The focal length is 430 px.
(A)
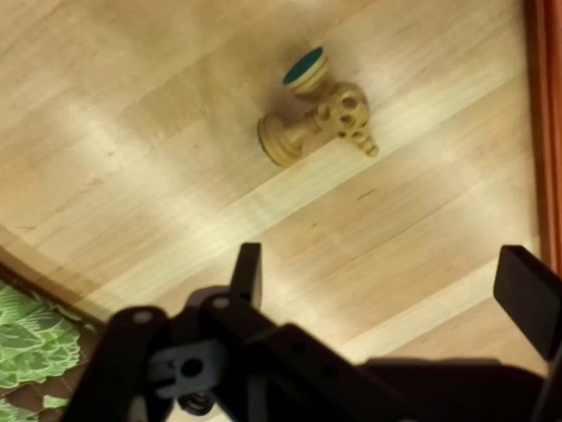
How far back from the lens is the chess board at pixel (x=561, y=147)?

24.3 cm

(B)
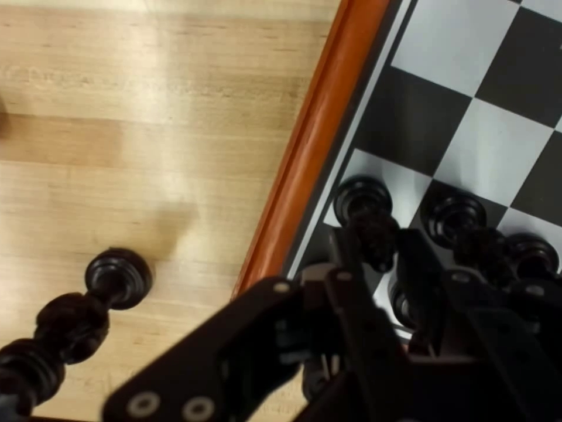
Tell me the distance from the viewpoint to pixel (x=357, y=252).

14.4 cm

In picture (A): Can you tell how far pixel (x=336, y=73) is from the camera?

23.9 cm

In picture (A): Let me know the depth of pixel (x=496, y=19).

23.1 cm

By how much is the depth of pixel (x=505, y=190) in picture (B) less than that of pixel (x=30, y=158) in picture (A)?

5.6 cm

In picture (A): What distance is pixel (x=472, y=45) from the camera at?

23.6 cm

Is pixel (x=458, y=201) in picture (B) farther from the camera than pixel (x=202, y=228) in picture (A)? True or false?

false

